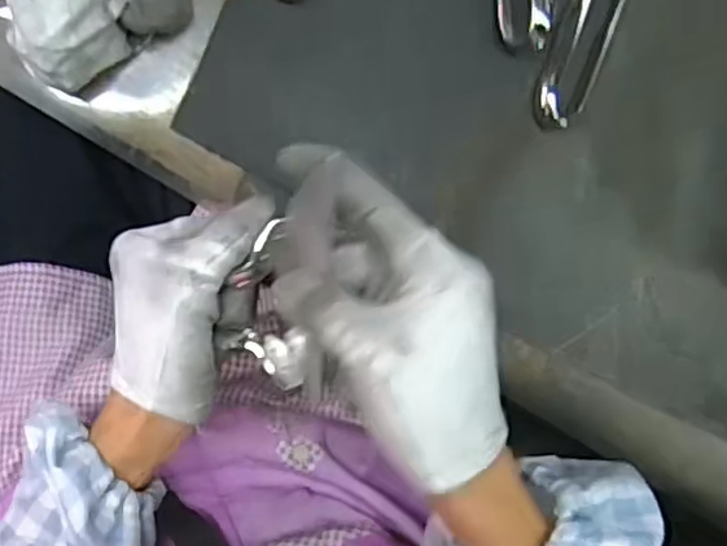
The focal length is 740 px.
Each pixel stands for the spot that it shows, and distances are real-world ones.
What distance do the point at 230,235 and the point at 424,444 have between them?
4.37 inches

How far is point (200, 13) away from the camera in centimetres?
40.4

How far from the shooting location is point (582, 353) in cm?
46.9

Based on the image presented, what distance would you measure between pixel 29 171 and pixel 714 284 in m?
0.460

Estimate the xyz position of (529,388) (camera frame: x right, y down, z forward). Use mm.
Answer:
(90, 69, 466)

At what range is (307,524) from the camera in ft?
1.243

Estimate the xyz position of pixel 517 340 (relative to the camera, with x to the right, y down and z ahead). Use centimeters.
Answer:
(8.3, 4.1, 46.3)

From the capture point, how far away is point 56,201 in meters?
0.522

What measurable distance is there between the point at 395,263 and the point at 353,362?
4.0 centimetres

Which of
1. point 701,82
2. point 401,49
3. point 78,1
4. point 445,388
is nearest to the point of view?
point 445,388

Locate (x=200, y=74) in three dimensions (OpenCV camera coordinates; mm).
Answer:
(-93, -109, 406)

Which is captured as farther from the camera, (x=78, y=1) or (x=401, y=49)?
(x=401, y=49)

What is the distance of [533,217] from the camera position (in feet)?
1.482

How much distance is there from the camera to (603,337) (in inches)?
18.55

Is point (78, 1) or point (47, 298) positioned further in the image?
point (47, 298)

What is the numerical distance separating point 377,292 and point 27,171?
0.376 metres

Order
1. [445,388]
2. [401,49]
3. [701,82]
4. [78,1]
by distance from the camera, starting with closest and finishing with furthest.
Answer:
[445,388]
[78,1]
[401,49]
[701,82]

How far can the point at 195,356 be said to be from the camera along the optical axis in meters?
0.309

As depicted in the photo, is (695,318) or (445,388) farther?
(695,318)

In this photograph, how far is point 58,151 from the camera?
0.547 m

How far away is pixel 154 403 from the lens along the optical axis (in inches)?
12.08

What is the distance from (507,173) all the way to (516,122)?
0.027 m

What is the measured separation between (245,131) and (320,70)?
51 mm
